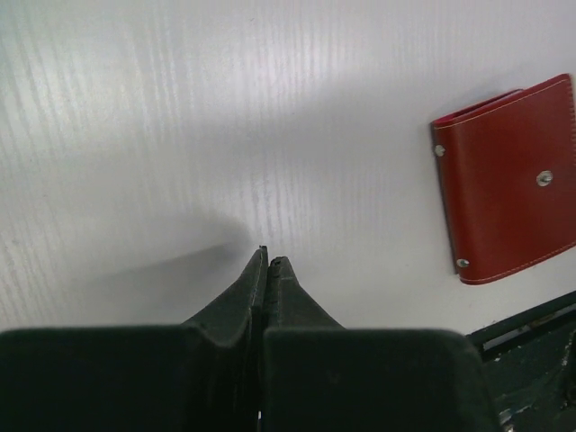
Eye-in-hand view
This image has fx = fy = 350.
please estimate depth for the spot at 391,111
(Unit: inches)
7.2
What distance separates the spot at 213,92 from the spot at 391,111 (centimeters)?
9.3
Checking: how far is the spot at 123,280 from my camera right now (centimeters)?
15.1
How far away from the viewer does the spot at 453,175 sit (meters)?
0.195
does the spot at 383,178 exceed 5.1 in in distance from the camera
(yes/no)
yes
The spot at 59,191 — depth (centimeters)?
13.4
